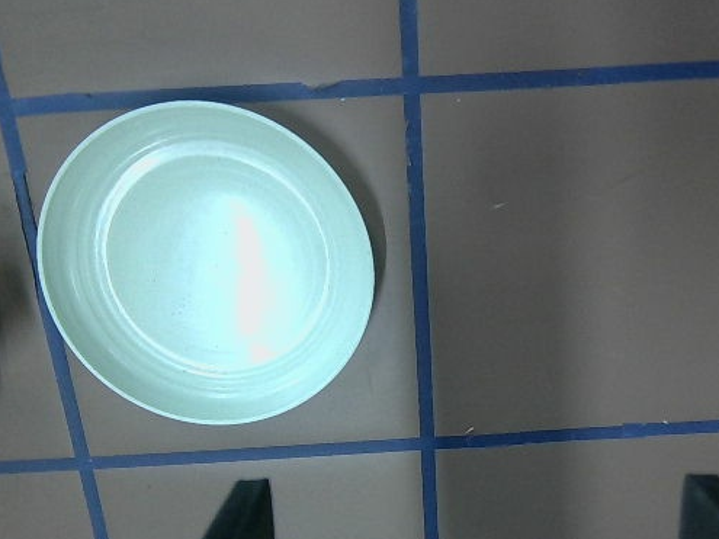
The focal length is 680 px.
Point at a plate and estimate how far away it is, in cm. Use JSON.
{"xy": [206, 256], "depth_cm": 42.5}
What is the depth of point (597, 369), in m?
0.464
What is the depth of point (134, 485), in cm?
48.1
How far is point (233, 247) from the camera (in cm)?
42.4
